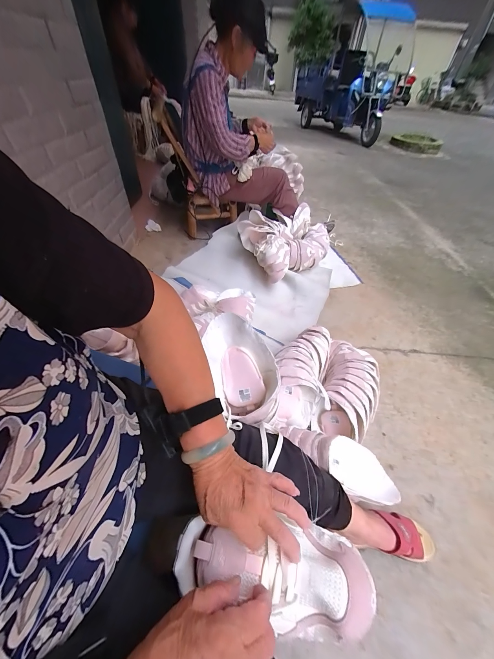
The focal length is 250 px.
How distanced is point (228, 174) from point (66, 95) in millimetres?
661

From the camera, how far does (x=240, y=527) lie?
257mm

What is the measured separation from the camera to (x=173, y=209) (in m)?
1.645

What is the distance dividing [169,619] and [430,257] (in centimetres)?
195.5

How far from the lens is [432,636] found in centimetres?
51.1

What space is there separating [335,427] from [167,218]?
1.593m

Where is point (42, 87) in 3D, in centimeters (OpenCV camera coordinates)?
(-59.9, -70.9, 72.3)

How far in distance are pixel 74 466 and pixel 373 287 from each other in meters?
1.437

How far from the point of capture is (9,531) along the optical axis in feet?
0.544

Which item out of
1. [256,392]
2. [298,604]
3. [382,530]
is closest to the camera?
[298,604]

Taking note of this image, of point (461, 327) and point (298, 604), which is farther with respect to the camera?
point (461, 327)

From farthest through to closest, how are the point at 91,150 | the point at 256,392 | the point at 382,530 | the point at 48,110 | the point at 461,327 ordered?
the point at 461,327 → the point at 91,150 → the point at 48,110 → the point at 382,530 → the point at 256,392

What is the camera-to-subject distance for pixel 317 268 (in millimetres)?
1323

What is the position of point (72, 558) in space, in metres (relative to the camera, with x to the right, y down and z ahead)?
(-0.152, 0.200, 0.215)

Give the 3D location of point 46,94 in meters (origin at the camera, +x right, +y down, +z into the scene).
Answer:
(-0.592, -0.697, 0.730)

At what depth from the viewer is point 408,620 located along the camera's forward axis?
0.522 m

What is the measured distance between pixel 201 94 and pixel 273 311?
0.951m

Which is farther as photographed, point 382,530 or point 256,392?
point 382,530

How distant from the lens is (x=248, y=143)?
116.9cm

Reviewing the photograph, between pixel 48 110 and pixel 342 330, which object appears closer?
pixel 48 110

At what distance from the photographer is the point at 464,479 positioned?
0.726 meters

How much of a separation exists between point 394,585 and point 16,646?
2.349 feet

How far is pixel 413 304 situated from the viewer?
1.211 metres
